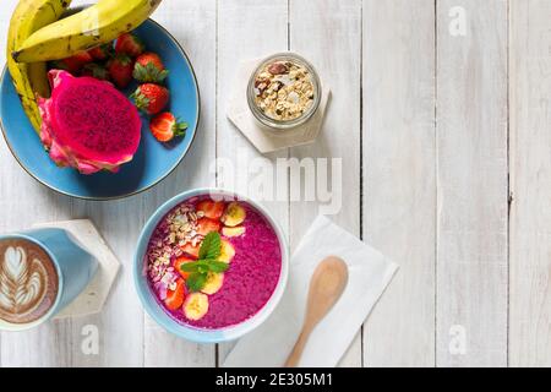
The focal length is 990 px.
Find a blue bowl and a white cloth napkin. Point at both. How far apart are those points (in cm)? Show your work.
Blue bowl: pixel (158, 308), depth ≈ 94.6 cm
White cloth napkin: pixel (296, 295), depth ≈ 100.3 cm
Difference in the image plane ≈ 13.3 cm
Depth difference = 100.3 − 94.6 = 5.7 cm
Total distance = √(difference in the image plane² + depth difference²) = √(13.3² + 5.7²) = 14.5 cm
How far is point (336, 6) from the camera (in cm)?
100.0
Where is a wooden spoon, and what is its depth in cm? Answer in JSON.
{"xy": [320, 300], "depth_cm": 100.4}
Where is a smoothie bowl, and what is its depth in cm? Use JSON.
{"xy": [211, 266], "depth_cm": 93.9}
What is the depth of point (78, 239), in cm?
97.7
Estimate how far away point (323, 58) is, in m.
1.00
